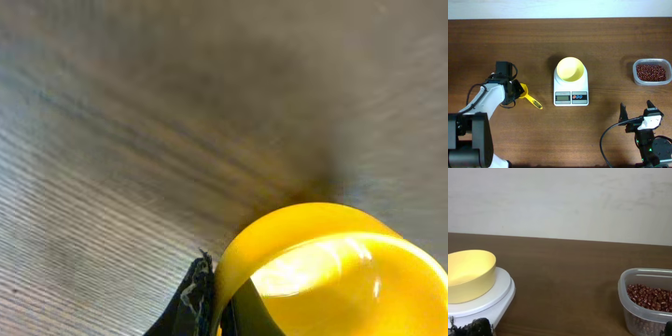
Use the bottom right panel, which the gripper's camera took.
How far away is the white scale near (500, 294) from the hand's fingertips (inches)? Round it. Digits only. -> 11
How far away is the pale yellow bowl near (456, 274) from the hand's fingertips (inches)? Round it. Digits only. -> 14
